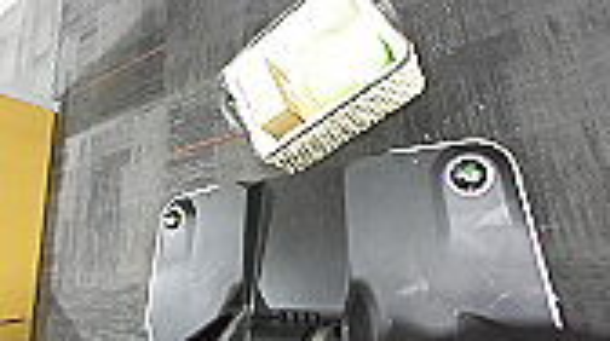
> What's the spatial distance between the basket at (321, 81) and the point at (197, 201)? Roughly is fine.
376 mm
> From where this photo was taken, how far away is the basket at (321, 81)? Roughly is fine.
719 mm
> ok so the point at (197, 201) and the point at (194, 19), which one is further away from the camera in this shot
the point at (194, 19)
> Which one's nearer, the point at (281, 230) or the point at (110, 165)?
the point at (281, 230)
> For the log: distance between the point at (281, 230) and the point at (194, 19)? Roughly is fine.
966 mm
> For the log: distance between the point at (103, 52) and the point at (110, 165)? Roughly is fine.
566 mm
